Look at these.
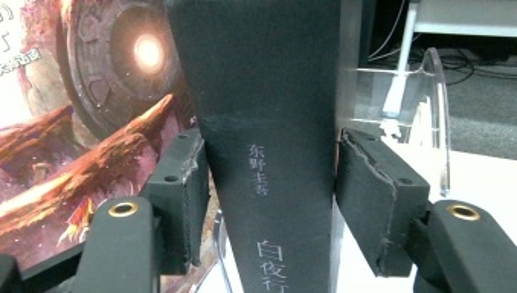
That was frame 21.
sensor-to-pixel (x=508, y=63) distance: 177.6 centimetres.
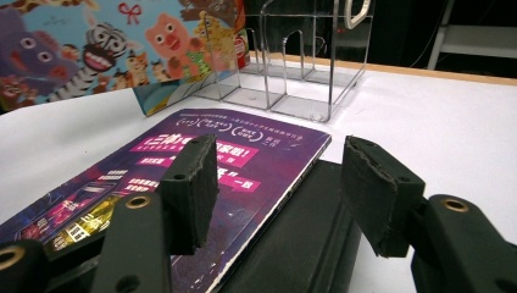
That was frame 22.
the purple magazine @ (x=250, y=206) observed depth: 16.1 centimetres.
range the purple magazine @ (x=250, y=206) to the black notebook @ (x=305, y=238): 3.7 centimetres.
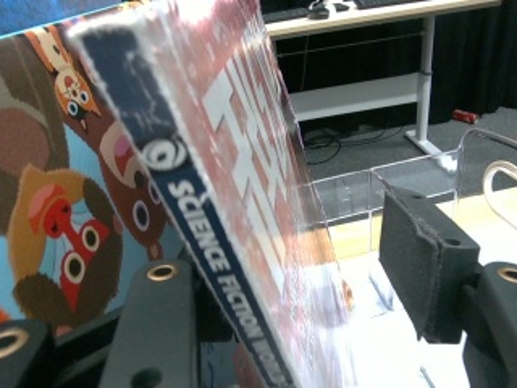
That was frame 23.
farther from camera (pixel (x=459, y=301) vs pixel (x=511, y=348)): Pixel (x=459, y=301).
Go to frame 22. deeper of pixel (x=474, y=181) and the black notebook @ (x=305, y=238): Pixel (x=474, y=181).
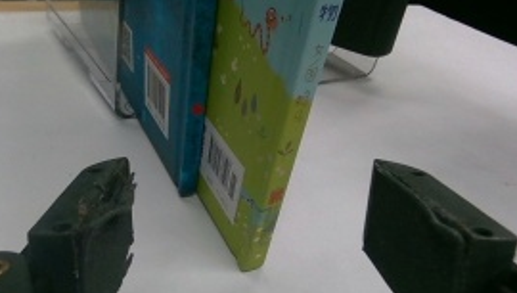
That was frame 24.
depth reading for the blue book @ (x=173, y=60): 19.1 centimetres.
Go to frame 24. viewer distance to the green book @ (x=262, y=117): 15.0 centimetres.
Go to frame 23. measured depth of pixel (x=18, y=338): 5.7 centimetres.
